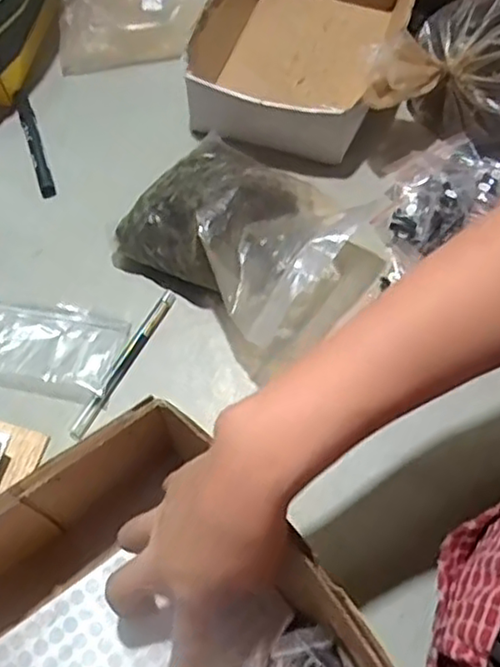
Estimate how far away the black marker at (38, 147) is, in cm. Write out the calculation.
Edges: (21, 95), (50, 198)
Real size parallel to the image plane ≈ 10.7 cm
Apparent size = √((50 − 21)² + (198 − 95)²) = 107 px
Focal length ≈ 650 px
Depth = focal length × real size ÷ apparent size = 650 × 10.7 ÷ 107 = 65.0 cm
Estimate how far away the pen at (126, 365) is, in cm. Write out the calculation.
Edges: (172, 292), (72, 440)
Real size parallel to the image plane ≈ 14.4 cm
Apparent size = √((172 − 72)² + (440 − 292)²) = 179 px
Depth = focal length × real size ÷ apparent size = 650 × 14.4 ÷ 179 = 52.3 cm
